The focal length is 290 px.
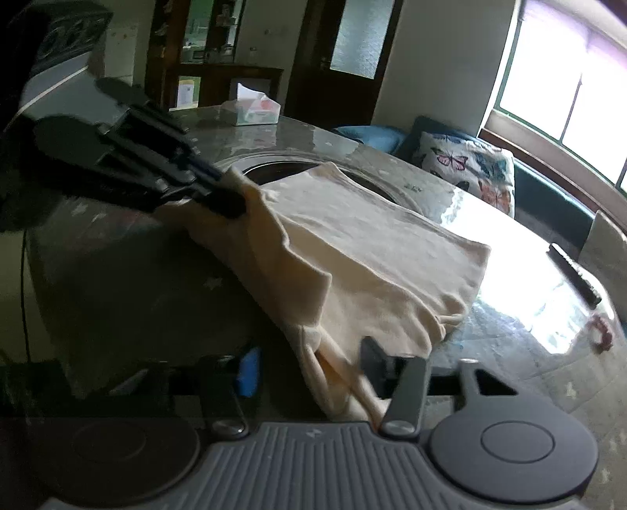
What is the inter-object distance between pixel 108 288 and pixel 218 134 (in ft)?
1.47

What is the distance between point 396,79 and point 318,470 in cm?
226.6

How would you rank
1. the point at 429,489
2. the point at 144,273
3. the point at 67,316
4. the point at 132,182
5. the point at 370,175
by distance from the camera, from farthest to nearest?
the point at 370,175, the point at 144,273, the point at 67,316, the point at 132,182, the point at 429,489

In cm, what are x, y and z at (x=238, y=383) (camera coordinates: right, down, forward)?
(-2.2, 3.3, 7.9)

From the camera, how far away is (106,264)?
0.21 m

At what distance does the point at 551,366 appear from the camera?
0.714ft

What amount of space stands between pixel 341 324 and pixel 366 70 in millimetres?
2627

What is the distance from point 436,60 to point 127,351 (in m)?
2.21

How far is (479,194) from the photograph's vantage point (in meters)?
1.32

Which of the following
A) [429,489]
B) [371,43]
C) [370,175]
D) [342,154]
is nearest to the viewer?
[429,489]

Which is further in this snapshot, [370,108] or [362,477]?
[370,108]

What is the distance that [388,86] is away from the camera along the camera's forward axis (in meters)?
1.76

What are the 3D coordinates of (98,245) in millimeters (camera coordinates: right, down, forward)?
(-206, -25, 222)

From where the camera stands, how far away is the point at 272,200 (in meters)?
0.34

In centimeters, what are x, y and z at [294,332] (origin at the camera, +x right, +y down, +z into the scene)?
(-1.0, 3.1, 14.8)

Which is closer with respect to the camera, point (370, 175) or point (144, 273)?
point (144, 273)

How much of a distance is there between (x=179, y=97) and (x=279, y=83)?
7.597 feet

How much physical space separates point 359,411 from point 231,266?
0.14 m

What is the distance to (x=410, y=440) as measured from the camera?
0.174 feet

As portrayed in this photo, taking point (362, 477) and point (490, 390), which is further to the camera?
point (490, 390)

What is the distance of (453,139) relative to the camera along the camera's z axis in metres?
1.44

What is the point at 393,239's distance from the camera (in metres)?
0.33

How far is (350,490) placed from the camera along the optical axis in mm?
40
